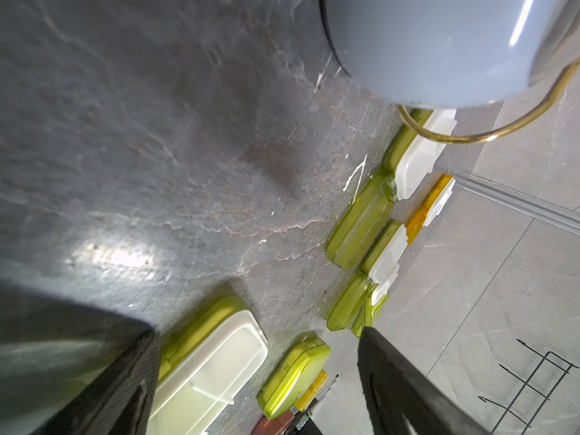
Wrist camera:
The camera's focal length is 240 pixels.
Based on this wrist cam shot, is the lid seen at (x=388, y=249) left of where the TCP is now? True or false?
Answer: false
find the forward offset of the lid seen at (x=388, y=249) from the fingertips along the gripper's axis
(in cm)
Answer: 15.6
